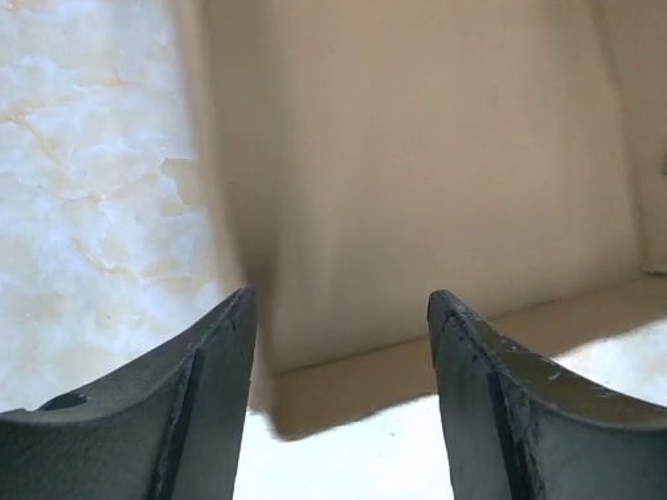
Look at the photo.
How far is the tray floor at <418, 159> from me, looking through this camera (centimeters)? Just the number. 27.1
